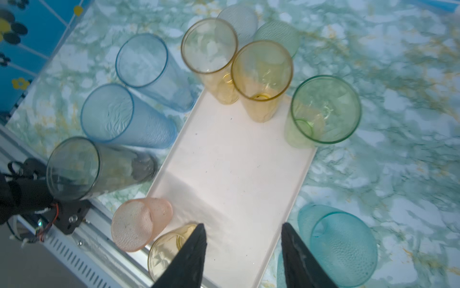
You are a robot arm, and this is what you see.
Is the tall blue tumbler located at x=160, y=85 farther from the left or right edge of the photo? right
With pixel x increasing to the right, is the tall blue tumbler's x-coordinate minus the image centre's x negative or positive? negative
